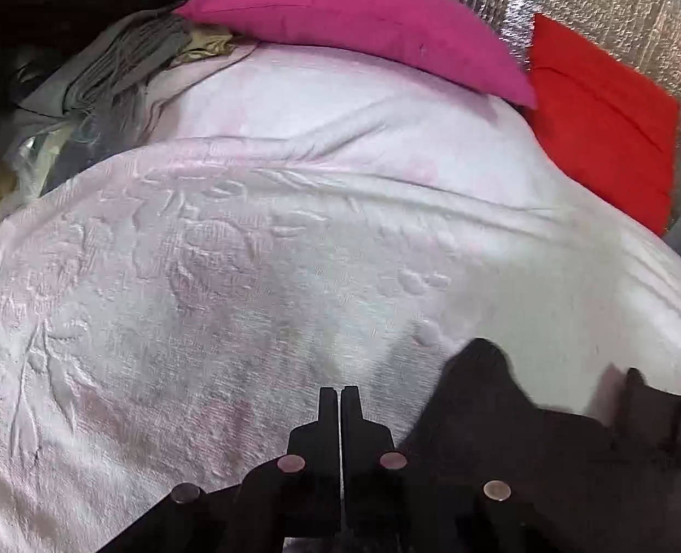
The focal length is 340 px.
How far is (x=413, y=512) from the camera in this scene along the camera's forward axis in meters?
0.057

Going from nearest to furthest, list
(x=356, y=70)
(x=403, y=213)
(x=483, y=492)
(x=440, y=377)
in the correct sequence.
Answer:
(x=483, y=492), (x=440, y=377), (x=403, y=213), (x=356, y=70)

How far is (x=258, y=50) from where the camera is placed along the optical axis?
1.097 feet

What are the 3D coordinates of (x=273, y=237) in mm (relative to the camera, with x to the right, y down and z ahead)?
(-46, -27, 232)

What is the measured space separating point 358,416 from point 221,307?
0.116 meters

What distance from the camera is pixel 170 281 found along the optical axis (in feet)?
0.636

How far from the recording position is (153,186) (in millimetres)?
268

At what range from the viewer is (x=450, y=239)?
10.13 inches

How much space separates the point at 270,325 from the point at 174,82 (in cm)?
33.2

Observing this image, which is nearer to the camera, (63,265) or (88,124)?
(63,265)

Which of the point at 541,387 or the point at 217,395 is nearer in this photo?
the point at 217,395

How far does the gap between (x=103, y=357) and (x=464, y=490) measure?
18.6cm

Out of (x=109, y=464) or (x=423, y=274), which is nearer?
(x=109, y=464)

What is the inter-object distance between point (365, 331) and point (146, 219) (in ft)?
0.624

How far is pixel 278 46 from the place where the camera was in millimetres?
338

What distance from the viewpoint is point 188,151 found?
0.303 metres

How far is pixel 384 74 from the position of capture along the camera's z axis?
321mm

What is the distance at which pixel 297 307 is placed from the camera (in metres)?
0.192

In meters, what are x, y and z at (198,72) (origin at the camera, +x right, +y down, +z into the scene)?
(-0.161, -0.244, 0.318)

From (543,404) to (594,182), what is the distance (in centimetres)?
48.9

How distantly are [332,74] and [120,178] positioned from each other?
245 millimetres

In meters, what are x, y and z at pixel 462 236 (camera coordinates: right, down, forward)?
(0.099, -0.034, 0.262)

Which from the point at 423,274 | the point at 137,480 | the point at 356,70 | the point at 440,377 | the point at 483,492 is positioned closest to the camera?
the point at 483,492
